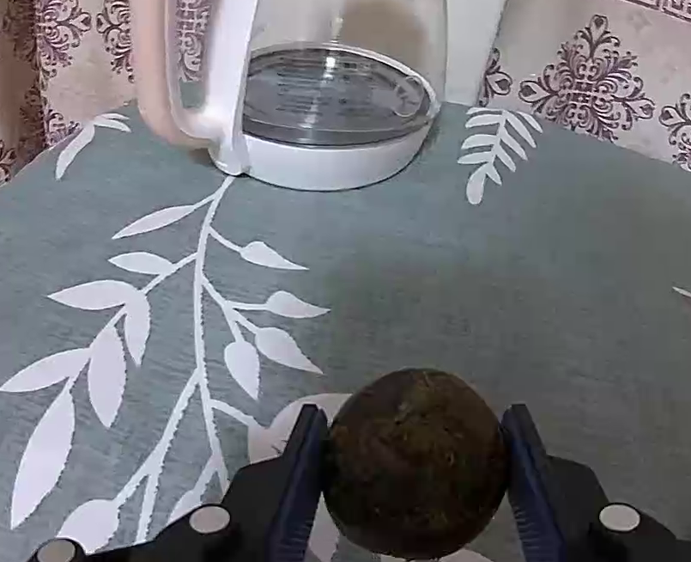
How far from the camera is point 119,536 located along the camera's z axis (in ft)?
0.460

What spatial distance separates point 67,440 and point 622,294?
0.265m

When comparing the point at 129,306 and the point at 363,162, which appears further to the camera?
the point at 363,162

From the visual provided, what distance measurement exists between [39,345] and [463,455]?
0.170 meters

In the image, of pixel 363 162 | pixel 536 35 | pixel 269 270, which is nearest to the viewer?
pixel 269 270

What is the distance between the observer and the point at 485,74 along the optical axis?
1.380 feet

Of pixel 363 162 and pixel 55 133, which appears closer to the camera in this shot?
pixel 363 162

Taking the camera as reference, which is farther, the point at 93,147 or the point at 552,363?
the point at 93,147

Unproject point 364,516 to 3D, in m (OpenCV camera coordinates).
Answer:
(0.003, 0.048, 0.100)

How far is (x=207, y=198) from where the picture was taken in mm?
277

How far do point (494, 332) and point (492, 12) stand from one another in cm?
33.2

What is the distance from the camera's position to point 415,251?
262 millimetres

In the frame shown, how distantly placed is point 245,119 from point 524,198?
6.80 inches

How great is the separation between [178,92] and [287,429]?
169 millimetres

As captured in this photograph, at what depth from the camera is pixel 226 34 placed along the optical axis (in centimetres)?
24.6

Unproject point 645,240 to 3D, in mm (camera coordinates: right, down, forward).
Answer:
(186, -26, 291)

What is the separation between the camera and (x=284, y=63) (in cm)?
26.3

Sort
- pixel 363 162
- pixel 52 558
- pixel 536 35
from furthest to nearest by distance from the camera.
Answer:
pixel 536 35
pixel 363 162
pixel 52 558

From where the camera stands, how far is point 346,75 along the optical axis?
27.6cm

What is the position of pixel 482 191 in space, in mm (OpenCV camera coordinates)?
(83, -55, 310)

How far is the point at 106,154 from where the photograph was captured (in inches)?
11.54

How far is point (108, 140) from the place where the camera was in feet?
1.001

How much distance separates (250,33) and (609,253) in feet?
0.755
